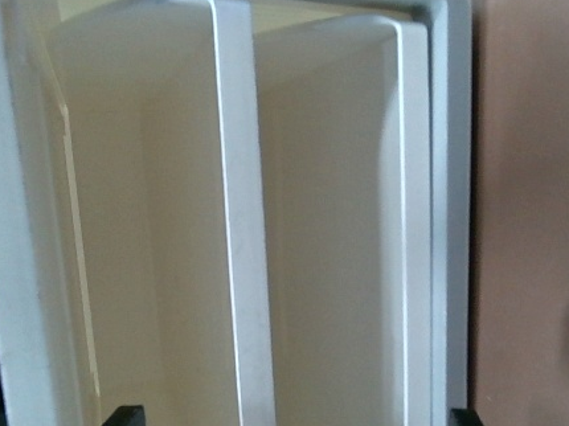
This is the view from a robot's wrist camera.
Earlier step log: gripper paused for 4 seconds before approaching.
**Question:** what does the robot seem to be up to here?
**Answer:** Probably opening or closing a drawer

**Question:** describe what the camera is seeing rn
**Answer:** A close-up of pale, open compartments that look like empty drawers or bins, with a brown surface along the right side and small dark tips at the bottom edge.

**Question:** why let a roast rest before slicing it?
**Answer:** Resting helps the meat hold on to its juices when it's cut.

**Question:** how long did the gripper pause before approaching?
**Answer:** 4 seconds

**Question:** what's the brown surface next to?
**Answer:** The brown surface is next to the grey-white outer edge of the pale unit.

**Question:** the depth at the white drawer wall at (412, 263)? Answer in inches. Roughly is fine.
**Answer:** 8

